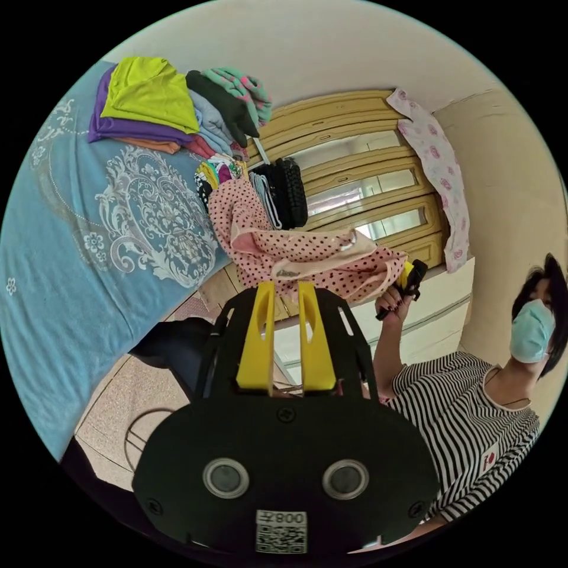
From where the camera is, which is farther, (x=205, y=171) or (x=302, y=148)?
(x=302, y=148)

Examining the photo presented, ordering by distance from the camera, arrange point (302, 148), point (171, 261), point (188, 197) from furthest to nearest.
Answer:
point (302, 148), point (188, 197), point (171, 261)

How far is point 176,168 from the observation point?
40.4 cm

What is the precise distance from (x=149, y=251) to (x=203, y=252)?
191 mm

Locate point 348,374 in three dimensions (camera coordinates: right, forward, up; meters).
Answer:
(0.027, 0.063, -0.037)

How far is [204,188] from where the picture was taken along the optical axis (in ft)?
1.65

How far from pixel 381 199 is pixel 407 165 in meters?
0.46

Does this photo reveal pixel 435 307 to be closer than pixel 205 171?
No

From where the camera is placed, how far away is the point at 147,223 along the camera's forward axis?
280 mm

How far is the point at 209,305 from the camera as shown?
126.1 centimetres

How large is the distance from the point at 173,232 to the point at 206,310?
96.7 cm

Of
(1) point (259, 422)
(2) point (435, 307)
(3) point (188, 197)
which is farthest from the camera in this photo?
(2) point (435, 307)

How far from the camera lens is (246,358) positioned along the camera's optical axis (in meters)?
0.07

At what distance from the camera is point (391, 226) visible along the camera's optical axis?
1.30 meters

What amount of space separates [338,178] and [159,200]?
1310 millimetres

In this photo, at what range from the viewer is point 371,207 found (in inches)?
48.54

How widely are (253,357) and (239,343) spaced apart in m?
0.01

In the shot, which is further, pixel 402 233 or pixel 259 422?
pixel 402 233

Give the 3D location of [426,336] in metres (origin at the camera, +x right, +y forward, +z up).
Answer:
(1.851, 1.657, -0.620)

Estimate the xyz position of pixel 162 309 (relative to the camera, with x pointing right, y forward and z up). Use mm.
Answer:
(-259, 289, -43)

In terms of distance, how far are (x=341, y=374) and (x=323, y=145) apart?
157.4 cm

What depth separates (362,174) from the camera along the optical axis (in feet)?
3.63

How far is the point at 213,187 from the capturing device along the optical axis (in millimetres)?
506
